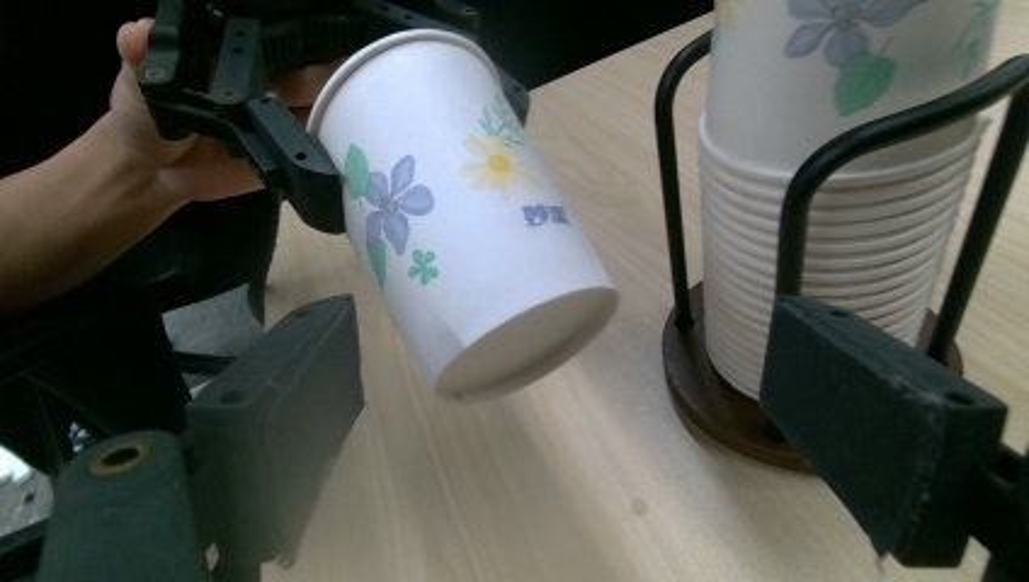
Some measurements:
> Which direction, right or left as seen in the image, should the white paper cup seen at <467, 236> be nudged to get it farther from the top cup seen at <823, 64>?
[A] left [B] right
A
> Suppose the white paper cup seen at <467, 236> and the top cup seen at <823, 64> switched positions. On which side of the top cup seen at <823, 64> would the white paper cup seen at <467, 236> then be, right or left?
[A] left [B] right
B
